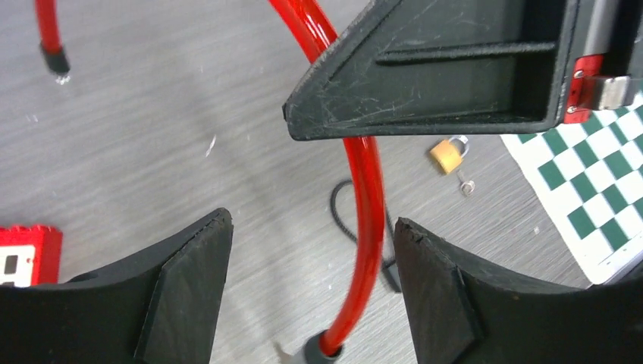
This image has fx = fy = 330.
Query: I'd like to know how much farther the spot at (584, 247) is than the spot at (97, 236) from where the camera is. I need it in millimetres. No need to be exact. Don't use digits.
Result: One hundred thirteen millimetres.
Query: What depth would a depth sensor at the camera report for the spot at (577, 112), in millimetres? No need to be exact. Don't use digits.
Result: Ninety-six millimetres.
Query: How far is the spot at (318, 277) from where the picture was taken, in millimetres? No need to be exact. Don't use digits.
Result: Three hundred fifty-seven millimetres.
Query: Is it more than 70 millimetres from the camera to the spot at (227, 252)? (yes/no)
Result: Yes.
